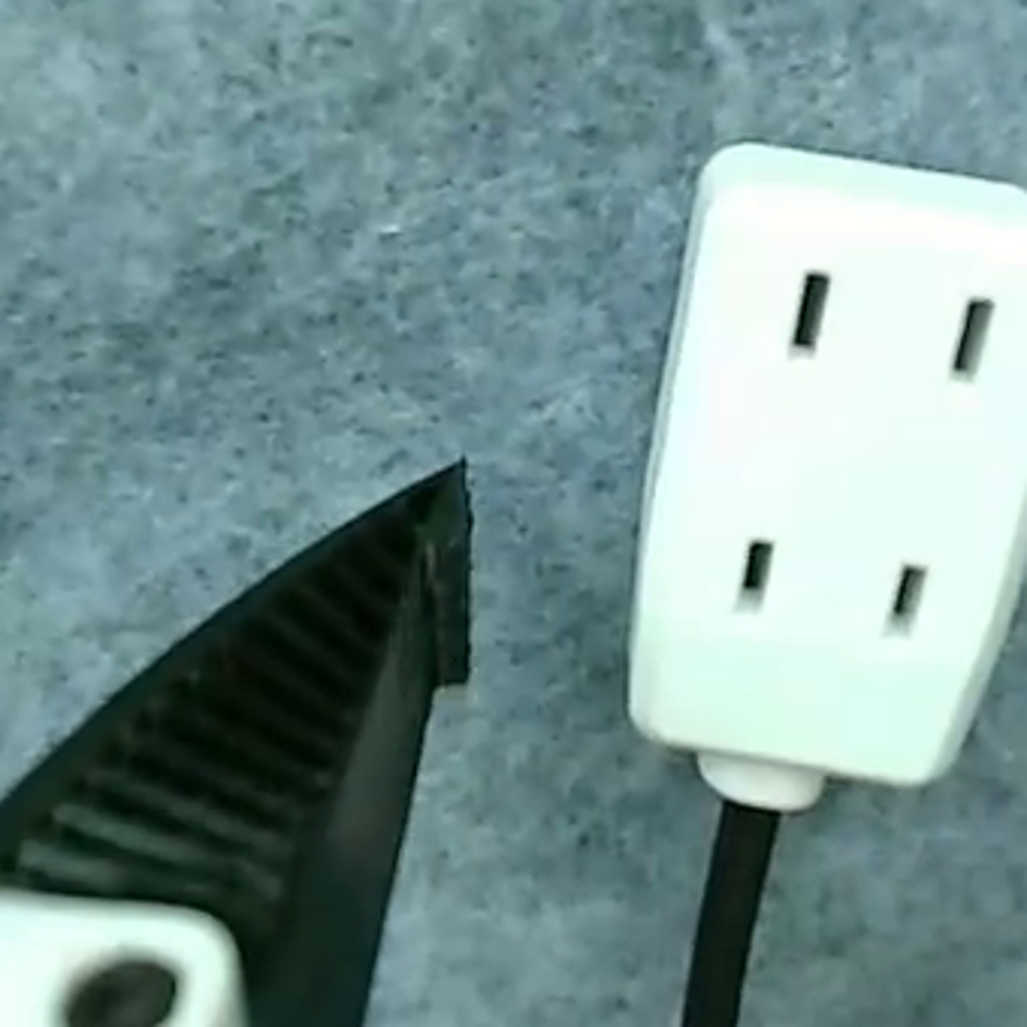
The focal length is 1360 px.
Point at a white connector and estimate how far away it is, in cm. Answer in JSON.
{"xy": [883, 318], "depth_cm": 10.3}
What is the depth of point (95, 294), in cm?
12.2
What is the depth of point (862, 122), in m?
0.115
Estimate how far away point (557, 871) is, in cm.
13.7
